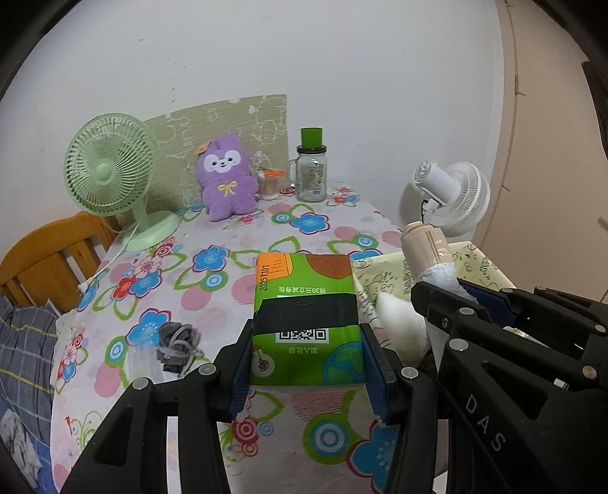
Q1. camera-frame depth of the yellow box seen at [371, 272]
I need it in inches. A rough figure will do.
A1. Estimated at 10 inches.

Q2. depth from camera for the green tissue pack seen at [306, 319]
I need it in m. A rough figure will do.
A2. Depth: 0.10 meters.

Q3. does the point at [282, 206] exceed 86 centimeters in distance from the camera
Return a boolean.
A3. false

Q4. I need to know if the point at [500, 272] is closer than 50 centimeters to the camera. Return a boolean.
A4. true

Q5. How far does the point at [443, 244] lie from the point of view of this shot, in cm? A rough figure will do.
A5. About 13 centimeters.

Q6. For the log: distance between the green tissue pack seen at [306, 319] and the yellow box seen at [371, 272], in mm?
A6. I get 157 millimeters.

